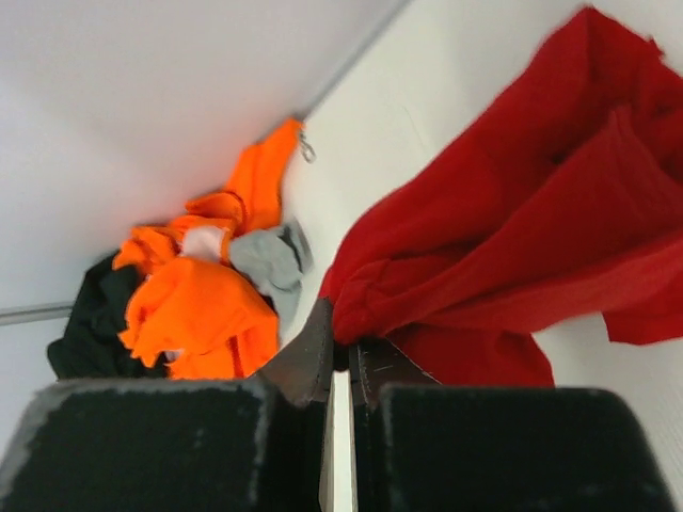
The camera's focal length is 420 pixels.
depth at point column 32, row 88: 38.4 cm
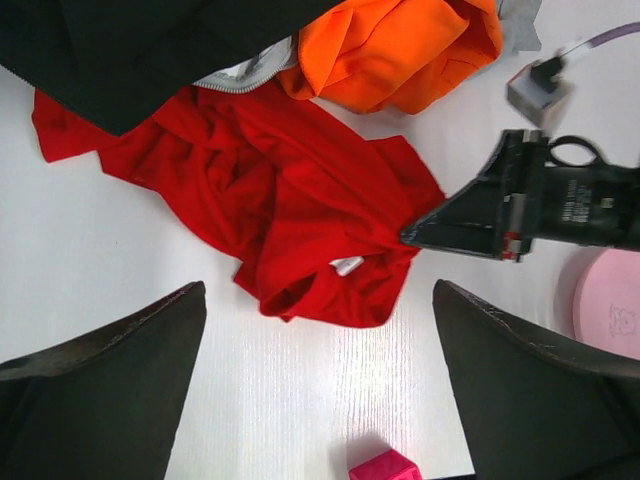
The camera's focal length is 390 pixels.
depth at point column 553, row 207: 27.9 cm
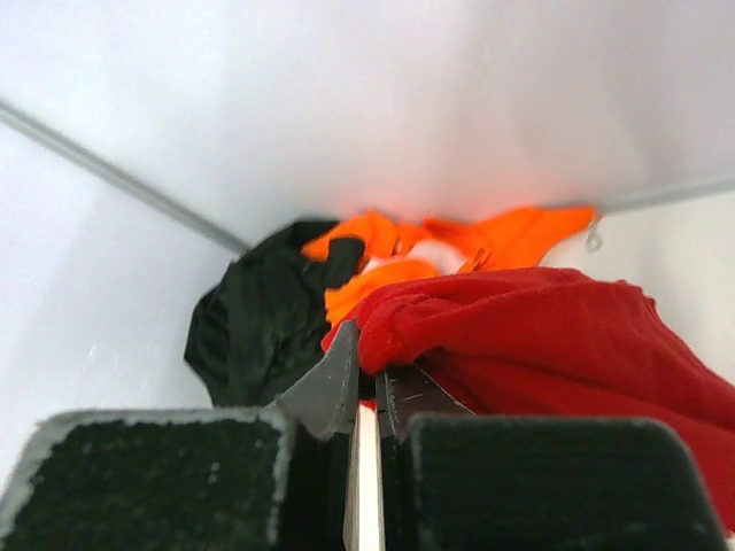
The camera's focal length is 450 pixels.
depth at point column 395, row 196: 74.8 cm
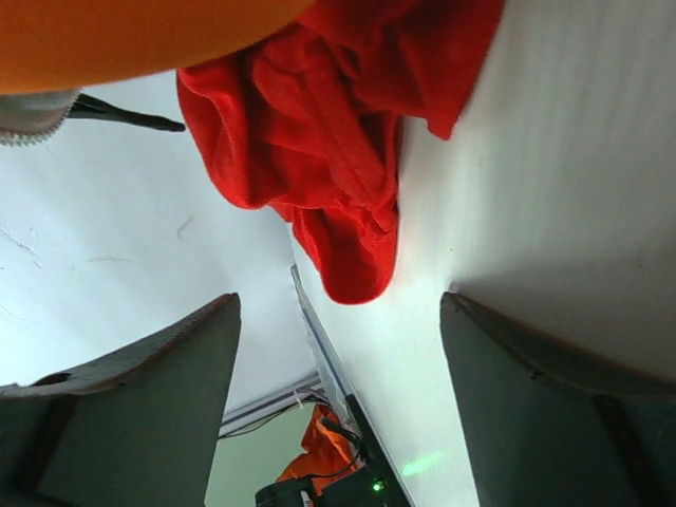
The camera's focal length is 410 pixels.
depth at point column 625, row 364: 8.5 cm
